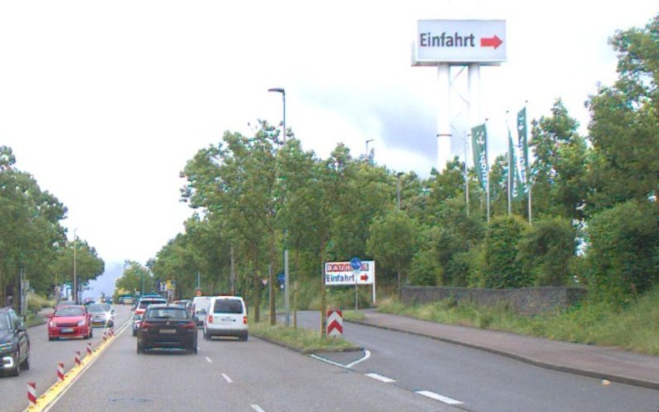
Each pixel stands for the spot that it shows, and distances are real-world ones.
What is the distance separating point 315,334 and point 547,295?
9.62 meters

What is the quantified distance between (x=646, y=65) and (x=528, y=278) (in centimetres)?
2407

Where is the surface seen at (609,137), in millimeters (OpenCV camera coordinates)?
(7322, -1695, 36891)

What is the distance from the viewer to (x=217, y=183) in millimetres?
63085

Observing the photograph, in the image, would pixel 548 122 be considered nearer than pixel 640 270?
No

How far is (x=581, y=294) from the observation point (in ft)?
156

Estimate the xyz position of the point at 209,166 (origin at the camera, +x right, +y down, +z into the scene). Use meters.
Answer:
(-5.75, -1.82, 64.30)

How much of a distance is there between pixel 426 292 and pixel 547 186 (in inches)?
707

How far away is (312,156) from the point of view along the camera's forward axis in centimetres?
5534

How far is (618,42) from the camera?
122 ft

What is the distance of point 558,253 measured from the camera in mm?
52884

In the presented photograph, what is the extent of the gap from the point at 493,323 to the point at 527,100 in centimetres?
1457

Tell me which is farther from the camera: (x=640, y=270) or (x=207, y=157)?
(x=207, y=157)

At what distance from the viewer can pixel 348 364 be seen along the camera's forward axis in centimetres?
3441

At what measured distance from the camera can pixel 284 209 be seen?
53.4 meters

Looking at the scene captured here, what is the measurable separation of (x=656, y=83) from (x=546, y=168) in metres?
22.6

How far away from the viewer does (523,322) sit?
164 feet

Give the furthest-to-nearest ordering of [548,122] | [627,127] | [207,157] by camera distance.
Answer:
[207,157], [548,122], [627,127]

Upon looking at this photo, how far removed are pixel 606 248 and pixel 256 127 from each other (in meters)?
24.9

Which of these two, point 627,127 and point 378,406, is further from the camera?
point 627,127

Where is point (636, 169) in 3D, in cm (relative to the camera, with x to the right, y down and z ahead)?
(827, -90, 3806)

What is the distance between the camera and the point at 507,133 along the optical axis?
67672 millimetres

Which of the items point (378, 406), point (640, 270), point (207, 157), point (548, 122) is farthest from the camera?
point (207, 157)
